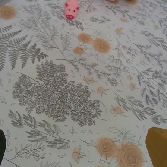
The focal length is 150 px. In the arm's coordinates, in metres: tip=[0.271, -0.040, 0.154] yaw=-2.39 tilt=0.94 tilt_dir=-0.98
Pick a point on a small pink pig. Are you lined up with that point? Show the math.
Small pink pig: at (71, 9)
Going straight down, the gripper lands at: (54, 148)
Error right in the picture ≈ 0.021 m
Error up in the picture ≈ 0.275 m
Picture right, in the arm's axes = (cos(yaw), sin(yaw)) = (cos(-2.39), sin(-2.39)) = (-0.731, -0.683)
Picture up, in the arm's axes = (-sin(yaw), cos(yaw)) = (0.683, -0.731)
Move = error right × picture right + error up × picture up = 0.021 × (-0.731, -0.683) + 0.275 × (0.683, -0.731) = (0.172, -0.215) m
New position = tip + move = (0.271, -0.040) + (0.172, -0.215) = (0.443, -0.255) m
Length of the move = √(0.172² + (-0.215)²) = 0.275 m
Lined up (within 0.02 m)? 0.275 ≥ 0.02, so no
